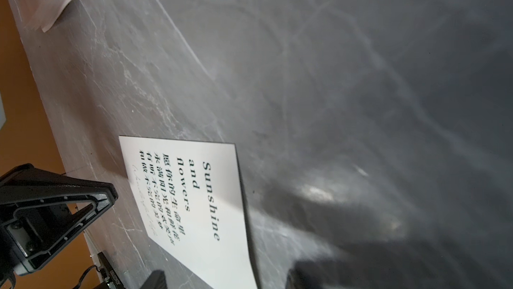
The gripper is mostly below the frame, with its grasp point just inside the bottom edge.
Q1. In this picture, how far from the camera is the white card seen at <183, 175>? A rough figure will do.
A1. ~14 cm

